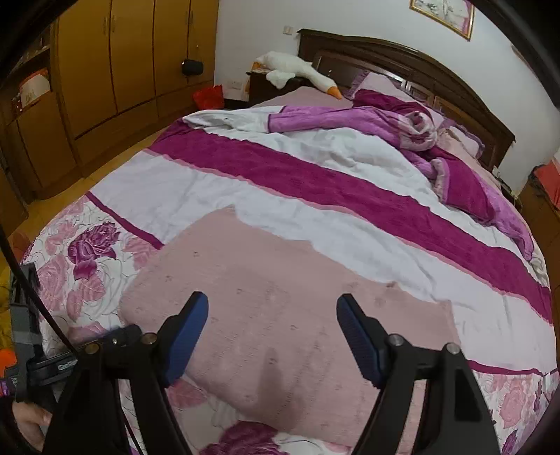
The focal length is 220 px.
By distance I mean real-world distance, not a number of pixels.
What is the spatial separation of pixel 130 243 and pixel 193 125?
46.0 cm

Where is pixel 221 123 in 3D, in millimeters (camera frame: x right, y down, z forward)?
(-151, -358, 585)

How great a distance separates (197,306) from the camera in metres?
0.098

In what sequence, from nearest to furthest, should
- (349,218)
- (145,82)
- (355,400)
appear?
(355,400) → (349,218) → (145,82)

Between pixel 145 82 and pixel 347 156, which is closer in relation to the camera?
pixel 347 156

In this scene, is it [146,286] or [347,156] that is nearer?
[146,286]

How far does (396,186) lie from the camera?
0.474 m

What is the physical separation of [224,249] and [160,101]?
188.1cm

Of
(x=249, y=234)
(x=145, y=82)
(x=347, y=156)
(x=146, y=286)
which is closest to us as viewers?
(x=146, y=286)

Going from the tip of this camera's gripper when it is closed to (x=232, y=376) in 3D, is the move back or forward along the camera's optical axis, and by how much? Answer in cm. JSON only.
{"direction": "forward", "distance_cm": 5.6}

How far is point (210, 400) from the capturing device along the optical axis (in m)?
0.169

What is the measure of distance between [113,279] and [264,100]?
170.9cm

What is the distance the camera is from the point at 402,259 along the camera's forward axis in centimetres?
31.7

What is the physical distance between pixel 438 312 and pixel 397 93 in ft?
5.126

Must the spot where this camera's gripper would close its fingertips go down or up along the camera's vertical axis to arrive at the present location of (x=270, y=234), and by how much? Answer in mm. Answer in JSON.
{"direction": "up", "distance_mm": 43}

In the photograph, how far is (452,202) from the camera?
1.488ft

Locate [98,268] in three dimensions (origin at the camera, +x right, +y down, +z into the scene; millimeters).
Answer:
(-263, 46, 248)

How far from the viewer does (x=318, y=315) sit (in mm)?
245

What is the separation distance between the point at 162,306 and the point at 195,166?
0.336 meters

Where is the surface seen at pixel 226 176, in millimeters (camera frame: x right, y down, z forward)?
(-90, -128, 420)

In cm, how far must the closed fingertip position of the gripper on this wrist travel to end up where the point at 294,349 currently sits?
12.3

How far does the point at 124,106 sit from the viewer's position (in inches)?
44.44

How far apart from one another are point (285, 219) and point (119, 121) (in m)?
1.692

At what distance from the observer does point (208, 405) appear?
166 mm

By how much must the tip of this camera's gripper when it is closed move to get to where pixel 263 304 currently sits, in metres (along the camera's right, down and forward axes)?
(-0.010, 0.042, 0.120)

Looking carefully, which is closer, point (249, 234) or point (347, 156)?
point (249, 234)

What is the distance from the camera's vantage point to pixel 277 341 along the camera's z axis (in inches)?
8.65
